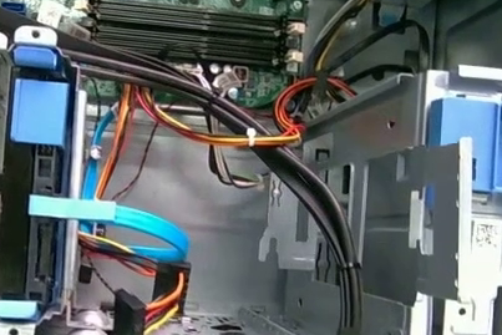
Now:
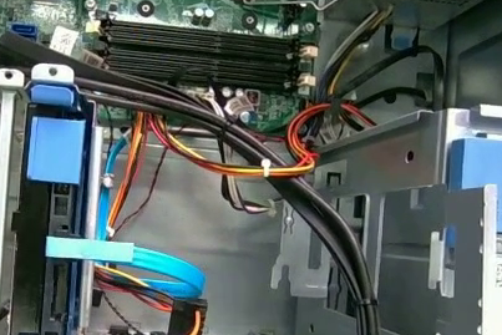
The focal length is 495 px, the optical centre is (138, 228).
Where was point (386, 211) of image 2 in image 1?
[370, 179]
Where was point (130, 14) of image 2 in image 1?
out of view
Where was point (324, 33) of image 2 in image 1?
[312, 10]
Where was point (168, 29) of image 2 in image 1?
[157, 6]
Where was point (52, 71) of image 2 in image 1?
[35, 34]
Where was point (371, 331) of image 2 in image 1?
[354, 293]
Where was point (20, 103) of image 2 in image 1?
[4, 68]
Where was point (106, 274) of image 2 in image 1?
[92, 242]
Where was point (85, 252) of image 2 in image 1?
[68, 211]
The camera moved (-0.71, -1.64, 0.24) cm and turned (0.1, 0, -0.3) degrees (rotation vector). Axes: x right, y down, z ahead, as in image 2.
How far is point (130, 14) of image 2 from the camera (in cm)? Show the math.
Same point in image 1: out of view, so can't triangulate
Depth by eye ≈ 34.4 cm
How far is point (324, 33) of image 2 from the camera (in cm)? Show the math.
Same point in image 1: (312, 10)
Lens distortion: small
With the camera's turn undone = (312, 10) rotated by (-0.1, 0, 0.3) degrees = (313, 12)
Disparity in y = 12 − 33 = -21 px
Pixels from centre = 12 − 228 = -216 px
Depth = (focal length × move down − pixels from centre × move ahead) ÷ disparity = (495 × (-1.64) − (-216) × 0.24) ÷ (-21) = (-811.8 − (-51.84)) ÷ (-21) = -759.96 ÷ (-21) = 36.2 cm
